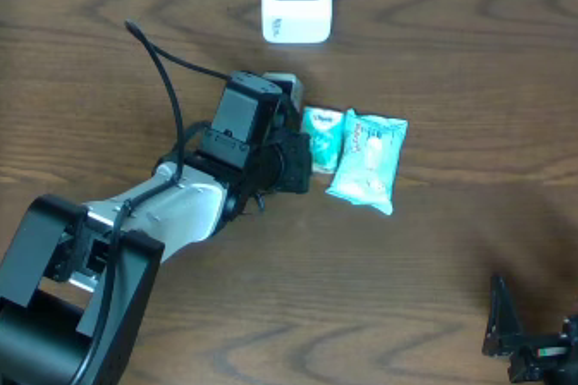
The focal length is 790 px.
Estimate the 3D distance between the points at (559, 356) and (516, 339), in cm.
3.9
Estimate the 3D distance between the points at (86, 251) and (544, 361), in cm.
40.9
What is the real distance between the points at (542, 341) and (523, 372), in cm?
3.6
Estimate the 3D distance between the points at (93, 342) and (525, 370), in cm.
40.2
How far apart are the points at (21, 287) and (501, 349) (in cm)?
43.0
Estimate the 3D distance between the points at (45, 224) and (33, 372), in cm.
9.6
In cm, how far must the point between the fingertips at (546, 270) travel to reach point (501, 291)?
6.0
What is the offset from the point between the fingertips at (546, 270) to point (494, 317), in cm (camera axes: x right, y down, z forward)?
-5.2, 4.4, -0.7
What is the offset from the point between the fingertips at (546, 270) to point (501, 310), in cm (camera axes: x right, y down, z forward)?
-5.6, 3.4, -4.2
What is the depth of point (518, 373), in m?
0.719
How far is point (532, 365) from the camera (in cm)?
69.4
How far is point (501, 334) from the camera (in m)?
0.702
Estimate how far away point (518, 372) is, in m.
0.719
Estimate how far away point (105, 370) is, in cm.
51.2
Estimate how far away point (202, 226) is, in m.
0.675
